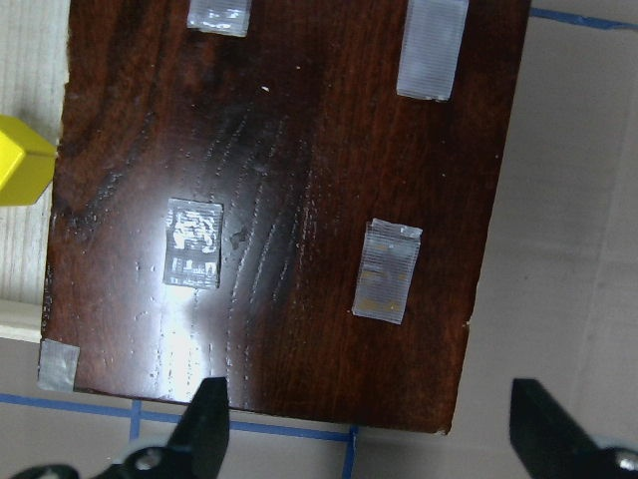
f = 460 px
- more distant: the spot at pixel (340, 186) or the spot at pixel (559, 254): The spot at pixel (559, 254)
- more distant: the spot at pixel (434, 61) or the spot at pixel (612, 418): The spot at pixel (612, 418)
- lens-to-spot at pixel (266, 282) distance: 11 inches
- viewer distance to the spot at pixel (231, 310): 11 inches
